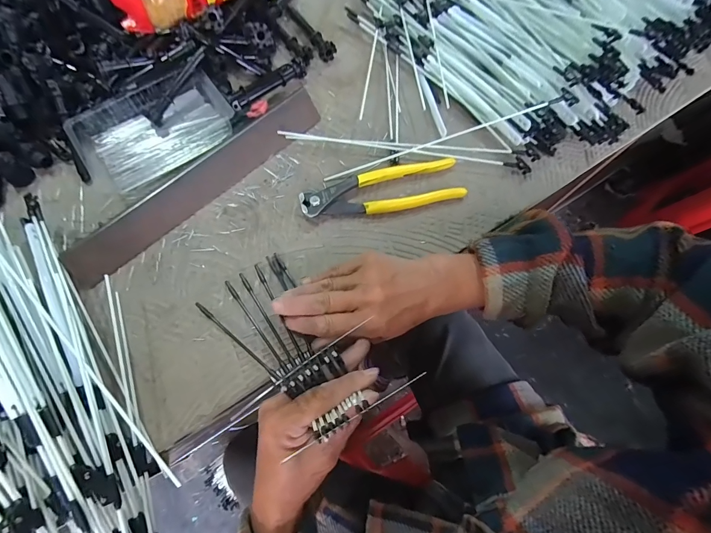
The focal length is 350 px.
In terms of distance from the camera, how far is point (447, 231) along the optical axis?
35.9cm

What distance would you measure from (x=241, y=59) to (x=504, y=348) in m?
1.136

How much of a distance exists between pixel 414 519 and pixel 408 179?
372 mm

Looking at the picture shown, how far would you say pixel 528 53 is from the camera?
38.9 centimetres

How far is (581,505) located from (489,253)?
0.184 m

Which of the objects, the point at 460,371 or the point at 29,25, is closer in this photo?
the point at 29,25

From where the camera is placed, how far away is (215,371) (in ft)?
0.978

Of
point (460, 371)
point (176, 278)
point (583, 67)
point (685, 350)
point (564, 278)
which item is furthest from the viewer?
point (460, 371)

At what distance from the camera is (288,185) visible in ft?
1.191

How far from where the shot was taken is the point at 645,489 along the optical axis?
0.209 meters

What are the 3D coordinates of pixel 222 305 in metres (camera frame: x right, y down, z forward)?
(-0.122, 0.035, 0.316)

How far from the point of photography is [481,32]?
16.02 inches

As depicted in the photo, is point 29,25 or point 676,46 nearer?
point 29,25

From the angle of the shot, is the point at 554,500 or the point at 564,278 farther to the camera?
the point at 564,278

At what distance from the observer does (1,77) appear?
12.93 inches

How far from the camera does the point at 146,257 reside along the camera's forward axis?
327 mm

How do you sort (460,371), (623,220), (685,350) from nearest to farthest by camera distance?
1. (685,350)
2. (460,371)
3. (623,220)

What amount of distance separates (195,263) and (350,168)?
0.184m

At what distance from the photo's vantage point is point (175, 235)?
33.4 centimetres

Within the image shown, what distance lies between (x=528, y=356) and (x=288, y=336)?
1.072 m

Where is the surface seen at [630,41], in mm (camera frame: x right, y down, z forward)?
(283, -231, 383)

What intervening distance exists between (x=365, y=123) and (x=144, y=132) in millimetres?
236

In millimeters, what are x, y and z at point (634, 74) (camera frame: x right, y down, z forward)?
(307, -212, 410)
